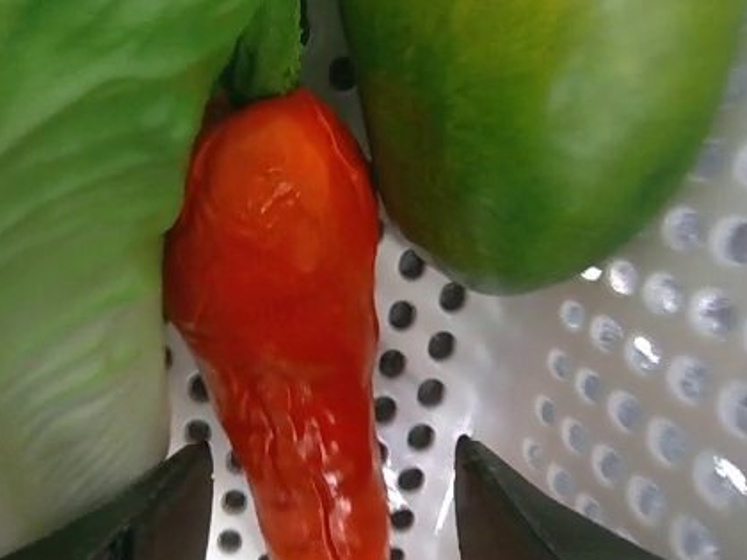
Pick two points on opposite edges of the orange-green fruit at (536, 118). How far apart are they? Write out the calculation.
Physical span ≈ 5.0 cm
Edge pixels: (365, 118), (712, 118)
Span in pixels = 712 - 365 = 347 px
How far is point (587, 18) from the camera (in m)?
0.08
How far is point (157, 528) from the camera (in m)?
0.10
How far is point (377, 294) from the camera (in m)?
0.16
